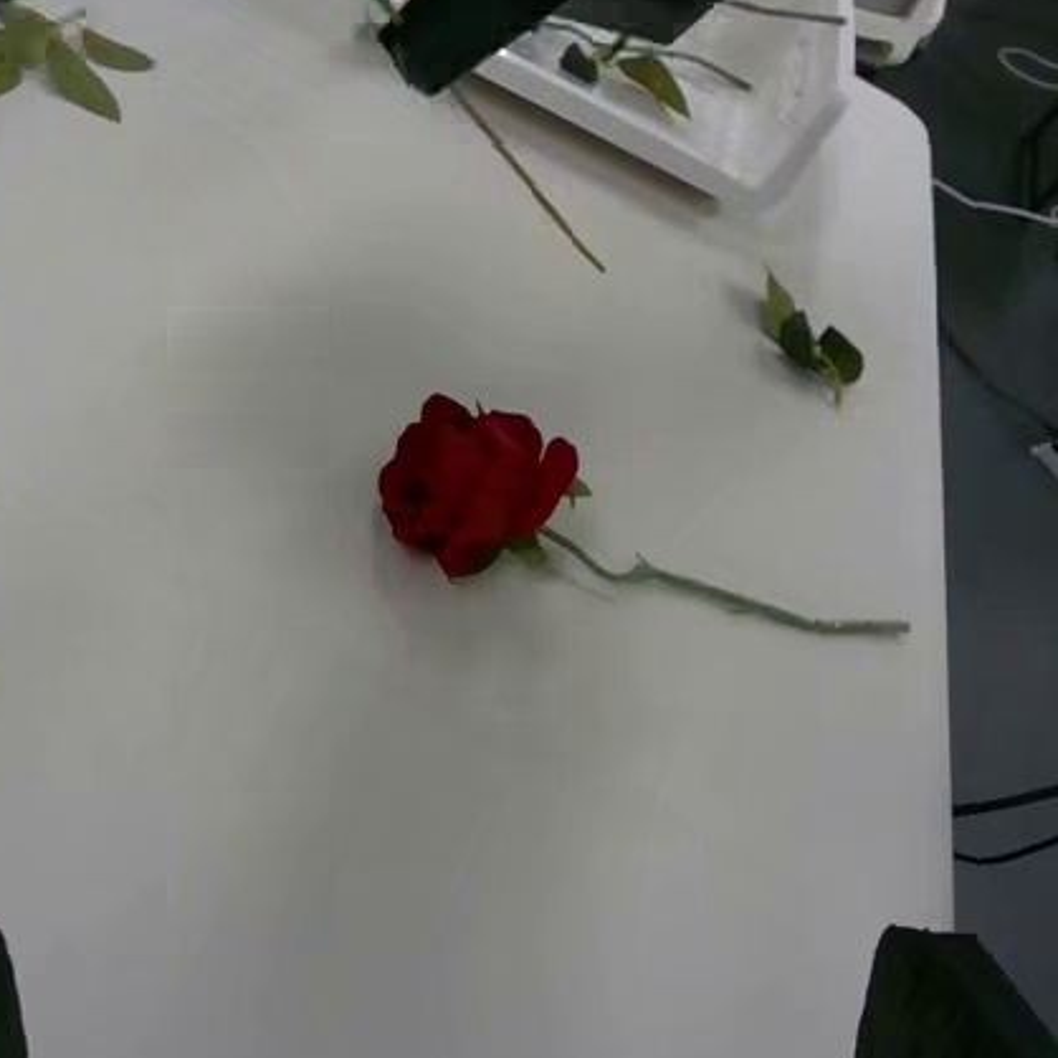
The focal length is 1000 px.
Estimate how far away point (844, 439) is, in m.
0.644
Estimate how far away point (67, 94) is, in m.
0.579
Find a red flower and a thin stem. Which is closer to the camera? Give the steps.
Red flower: pixel (456, 487), depth ≈ 43.7 cm
Thin stem: pixel (641, 565), depth ≈ 51.5 cm
Compare the depths: 43.7 < 51.5
Closer: red flower
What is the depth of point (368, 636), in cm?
43.5
